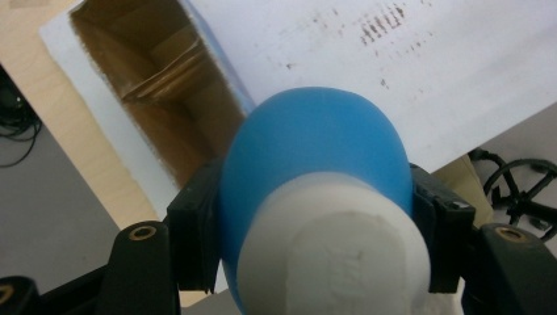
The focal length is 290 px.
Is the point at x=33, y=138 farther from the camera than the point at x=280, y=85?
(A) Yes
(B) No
(A) Yes
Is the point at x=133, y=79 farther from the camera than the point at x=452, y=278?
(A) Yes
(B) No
(A) Yes
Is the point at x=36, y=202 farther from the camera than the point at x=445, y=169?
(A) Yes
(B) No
(A) Yes
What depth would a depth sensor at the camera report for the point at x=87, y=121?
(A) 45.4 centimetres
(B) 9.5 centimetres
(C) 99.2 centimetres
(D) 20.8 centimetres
(A) 45.4 centimetres
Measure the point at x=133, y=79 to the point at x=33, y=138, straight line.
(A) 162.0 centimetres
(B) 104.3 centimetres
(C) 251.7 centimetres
(B) 104.3 centimetres
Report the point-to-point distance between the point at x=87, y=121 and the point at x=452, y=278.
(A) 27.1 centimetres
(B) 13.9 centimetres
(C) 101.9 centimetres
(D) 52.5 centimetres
(D) 52.5 centimetres
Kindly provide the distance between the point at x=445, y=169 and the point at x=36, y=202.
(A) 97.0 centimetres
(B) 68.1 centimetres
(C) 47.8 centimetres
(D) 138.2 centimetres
(D) 138.2 centimetres
